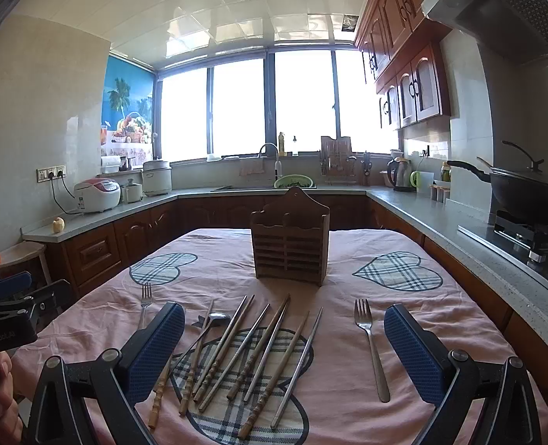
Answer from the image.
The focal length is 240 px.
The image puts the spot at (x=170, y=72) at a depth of 2.16 m.
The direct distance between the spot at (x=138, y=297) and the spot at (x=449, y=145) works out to 1.83 m.
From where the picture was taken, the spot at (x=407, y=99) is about 1.34 m away.
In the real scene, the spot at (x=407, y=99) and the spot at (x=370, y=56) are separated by 0.62 m, point to point.
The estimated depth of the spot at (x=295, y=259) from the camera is 0.45 m.
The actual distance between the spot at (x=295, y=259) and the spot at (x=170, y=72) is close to 2.76 m.
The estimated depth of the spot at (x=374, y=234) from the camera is 0.70 m.
